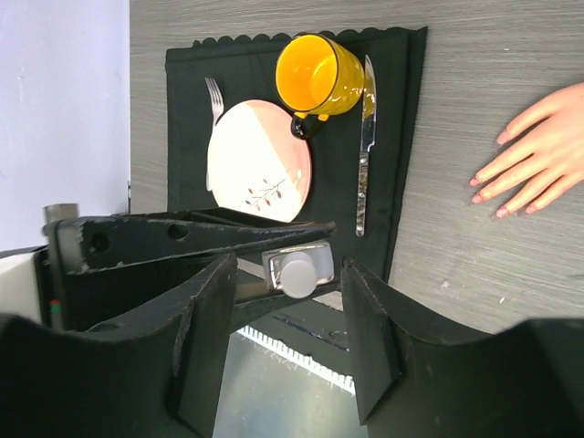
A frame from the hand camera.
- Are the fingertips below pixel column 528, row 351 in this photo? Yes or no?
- no
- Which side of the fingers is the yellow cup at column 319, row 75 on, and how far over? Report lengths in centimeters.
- right: 3.7 cm
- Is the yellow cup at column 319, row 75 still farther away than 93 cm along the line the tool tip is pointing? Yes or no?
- no
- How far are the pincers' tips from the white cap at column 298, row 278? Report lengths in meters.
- approximately 0.024 m
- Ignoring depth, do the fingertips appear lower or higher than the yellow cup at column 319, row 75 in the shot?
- lower
